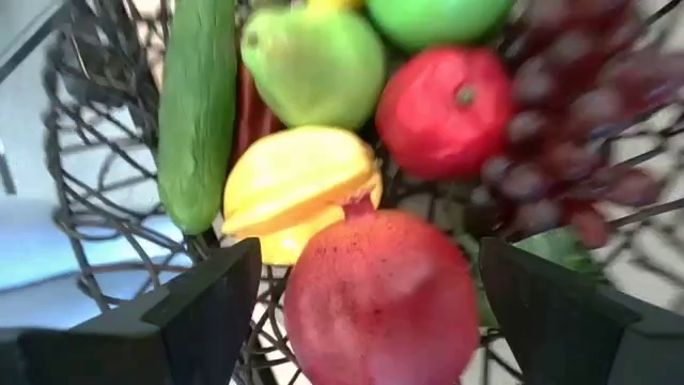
Input: If the red apple were moved to the other side of the long green cucumber, which way would it travel in the picture, left or right?
Output: Left.
Input: If the two vertical halves of the frame changed places, would the long green cucumber be found to the left of the centre line?
Output: No.
Input: If this photo were flipped upside down, would the long green cucumber appear above the yellow-orange star-shaped fruit near [294, 183]?
Output: No.
Input: After rotating the frame by 180°, which direction from the yellow-orange star-shaped fruit near [294, 183], left or right, would you look to find the red apple?
Output: Left.
